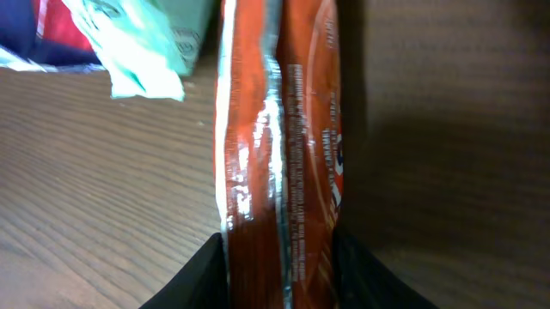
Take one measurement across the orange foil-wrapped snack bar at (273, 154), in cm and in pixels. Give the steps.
Physical size ~ 3.9 cm
Opposite edges: (215, 154), (341, 154)
Apparent size = 341 - 215 = 126 px
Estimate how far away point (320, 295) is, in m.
0.079
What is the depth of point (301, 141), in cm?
7.9
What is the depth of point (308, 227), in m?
0.080
